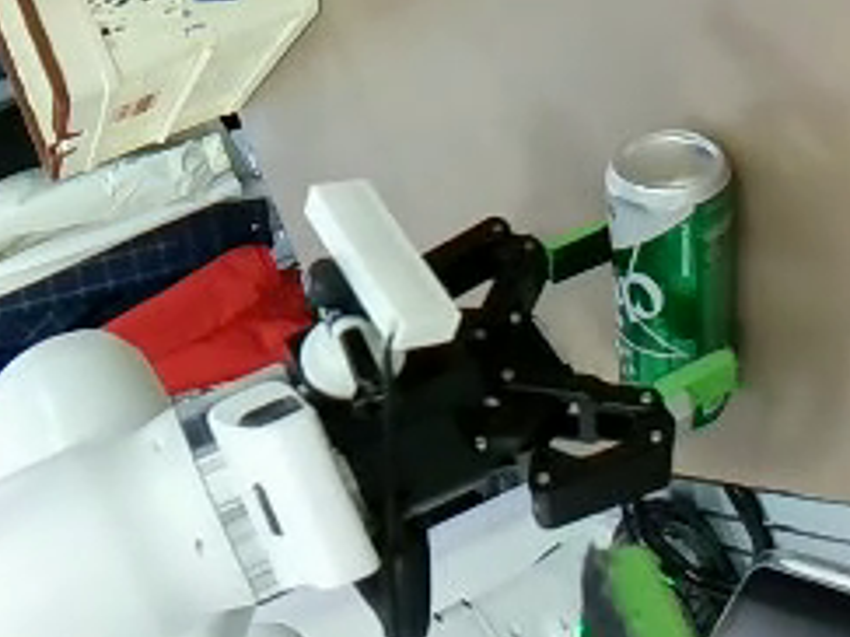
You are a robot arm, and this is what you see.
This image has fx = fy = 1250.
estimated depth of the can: 486 mm
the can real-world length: 107 mm
